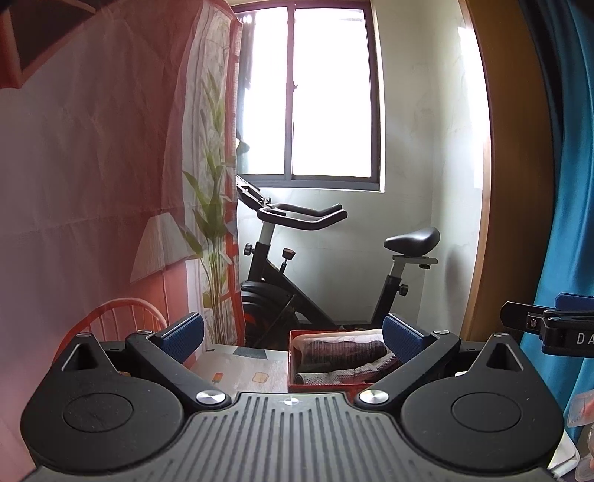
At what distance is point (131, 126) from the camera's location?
41.3 centimetres

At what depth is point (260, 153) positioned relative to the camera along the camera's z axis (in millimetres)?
1545

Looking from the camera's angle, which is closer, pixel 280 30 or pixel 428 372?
pixel 428 372

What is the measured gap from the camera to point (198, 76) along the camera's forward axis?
62.7 centimetres

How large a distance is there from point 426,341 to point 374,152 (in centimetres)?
150.2

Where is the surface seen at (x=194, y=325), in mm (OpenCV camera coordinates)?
(-48, 37, 126)

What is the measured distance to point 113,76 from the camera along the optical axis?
32.7 cm

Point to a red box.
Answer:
(293, 387)

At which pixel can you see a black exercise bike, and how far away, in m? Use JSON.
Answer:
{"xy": [289, 282], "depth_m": 1.194}

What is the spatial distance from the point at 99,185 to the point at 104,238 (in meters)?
0.09

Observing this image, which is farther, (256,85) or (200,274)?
(256,85)

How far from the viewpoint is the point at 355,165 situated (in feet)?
4.86

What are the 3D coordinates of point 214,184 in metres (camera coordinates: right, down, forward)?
(-0.241, -0.203, 0.820)

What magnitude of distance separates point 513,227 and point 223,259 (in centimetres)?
99.1

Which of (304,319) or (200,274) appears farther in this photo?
(304,319)

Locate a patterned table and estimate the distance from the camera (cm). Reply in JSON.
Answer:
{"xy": [238, 366], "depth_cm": 73.4}

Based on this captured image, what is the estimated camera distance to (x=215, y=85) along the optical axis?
2.413 ft

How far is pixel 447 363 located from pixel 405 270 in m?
1.43

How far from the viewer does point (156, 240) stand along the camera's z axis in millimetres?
539

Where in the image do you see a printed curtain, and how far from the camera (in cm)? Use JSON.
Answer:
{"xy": [111, 185], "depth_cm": 38.5}

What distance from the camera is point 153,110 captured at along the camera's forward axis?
0.47 meters
